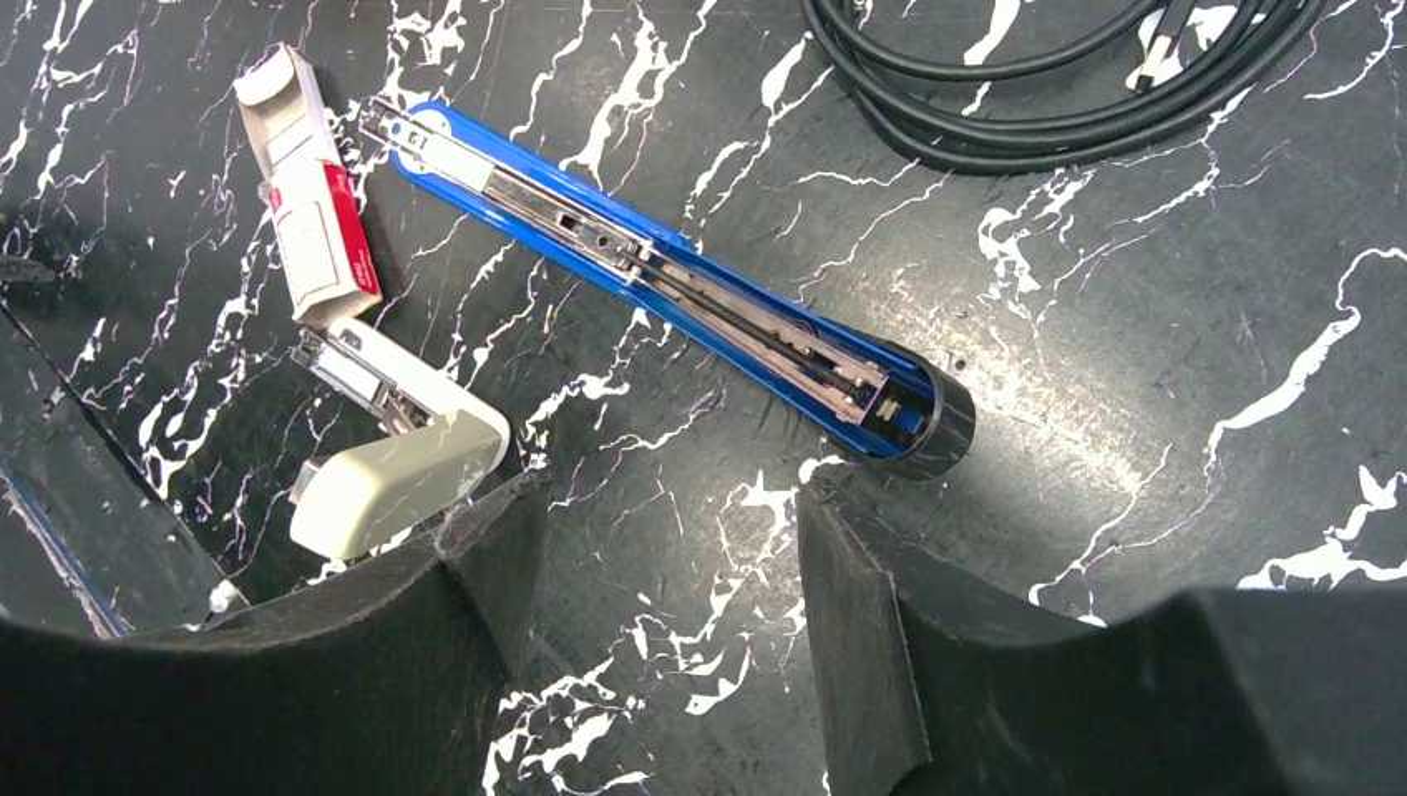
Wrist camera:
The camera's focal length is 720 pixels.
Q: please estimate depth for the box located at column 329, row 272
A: 0.310m
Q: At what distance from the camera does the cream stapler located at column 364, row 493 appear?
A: 0.193m
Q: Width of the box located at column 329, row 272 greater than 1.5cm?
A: yes
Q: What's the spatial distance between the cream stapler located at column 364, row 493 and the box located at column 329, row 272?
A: 0.160m
